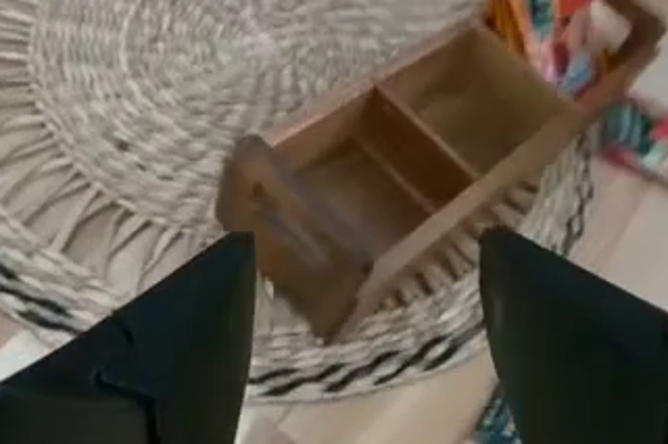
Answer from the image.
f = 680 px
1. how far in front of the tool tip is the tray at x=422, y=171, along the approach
19.3 cm.
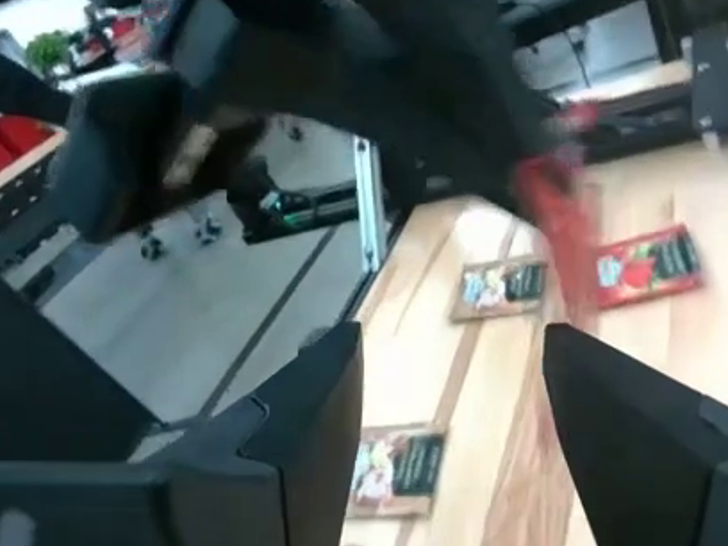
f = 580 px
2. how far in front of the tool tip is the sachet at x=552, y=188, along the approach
1.8 cm.
